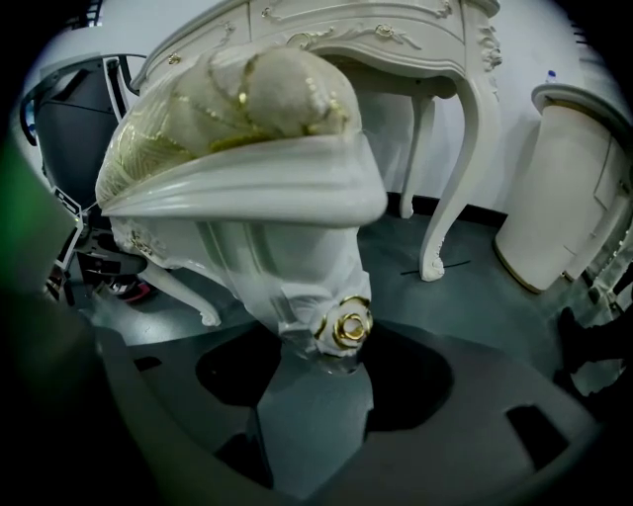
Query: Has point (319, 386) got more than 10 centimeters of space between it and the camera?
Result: Yes
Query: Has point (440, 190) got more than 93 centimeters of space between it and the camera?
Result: No
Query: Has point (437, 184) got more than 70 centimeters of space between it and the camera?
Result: No
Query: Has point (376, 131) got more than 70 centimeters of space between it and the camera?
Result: No
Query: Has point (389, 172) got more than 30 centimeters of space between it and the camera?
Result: Yes
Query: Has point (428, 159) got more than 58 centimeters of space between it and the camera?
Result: No
